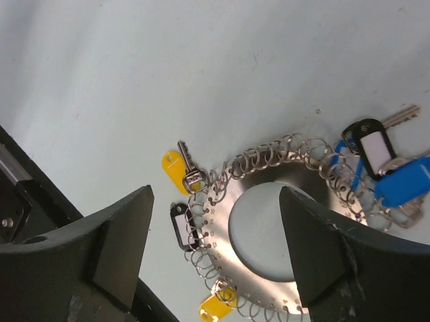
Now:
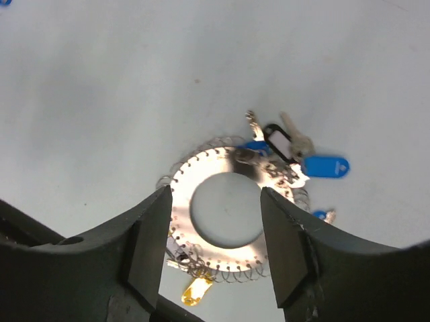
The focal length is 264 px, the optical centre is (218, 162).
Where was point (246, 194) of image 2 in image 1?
hidden
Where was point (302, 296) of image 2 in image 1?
on the gripper
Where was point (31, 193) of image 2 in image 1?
[97, 198]
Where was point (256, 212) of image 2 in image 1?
hidden
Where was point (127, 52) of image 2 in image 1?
[235, 58]
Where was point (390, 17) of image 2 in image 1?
out of view
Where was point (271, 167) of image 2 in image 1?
hidden
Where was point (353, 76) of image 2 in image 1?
out of view
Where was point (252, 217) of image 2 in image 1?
hidden
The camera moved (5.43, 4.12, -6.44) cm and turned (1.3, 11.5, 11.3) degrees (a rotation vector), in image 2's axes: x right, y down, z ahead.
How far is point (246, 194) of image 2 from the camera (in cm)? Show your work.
Same point in image 1: hidden, so can't triangulate
Depth ≈ 28.8 cm
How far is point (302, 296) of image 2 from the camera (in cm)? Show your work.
Same point in image 1: it moves with the camera, so can't triangulate
Depth ≈ 7.7 cm
